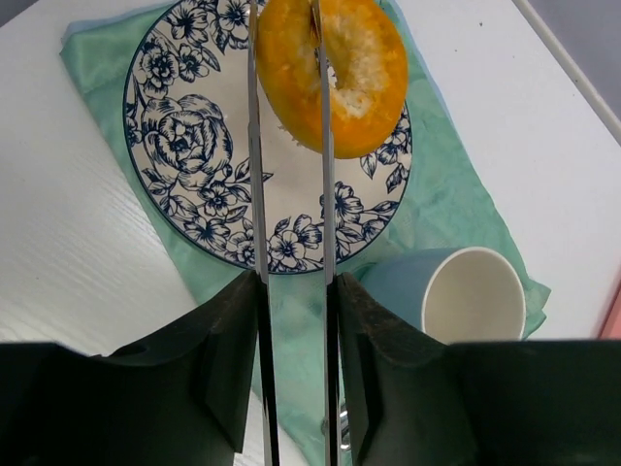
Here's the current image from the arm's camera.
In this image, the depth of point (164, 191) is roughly 9.9 in.
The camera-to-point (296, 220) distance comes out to 11.3 in.
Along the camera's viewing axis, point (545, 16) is 16.5 in out.
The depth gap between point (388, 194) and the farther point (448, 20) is 2.3 in.
